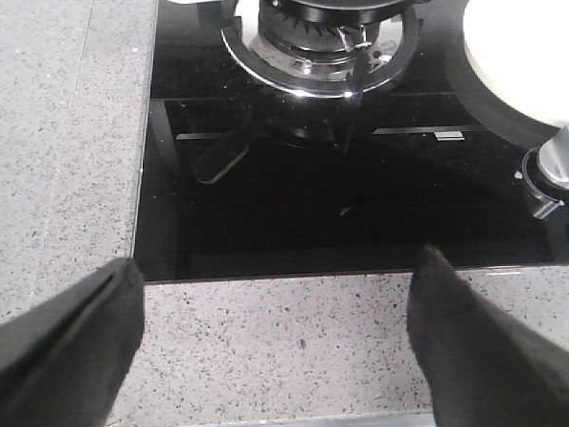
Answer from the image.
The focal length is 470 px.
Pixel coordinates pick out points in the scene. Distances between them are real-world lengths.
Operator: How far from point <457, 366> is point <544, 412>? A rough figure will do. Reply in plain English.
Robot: distance from point <544, 412> to point <457, 366> is roughly 23 mm
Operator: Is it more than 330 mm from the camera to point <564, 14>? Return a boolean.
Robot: true
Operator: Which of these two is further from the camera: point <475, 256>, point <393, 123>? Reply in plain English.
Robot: Of point <475, 256> and point <393, 123>, the more distant from the viewpoint is point <393, 123>.
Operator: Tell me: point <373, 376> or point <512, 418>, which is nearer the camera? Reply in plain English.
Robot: In the comparison between point <373, 376> and point <512, 418>, the closer to the camera is point <512, 418>.
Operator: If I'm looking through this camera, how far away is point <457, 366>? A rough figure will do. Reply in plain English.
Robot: The depth of point <457, 366> is 91 mm.
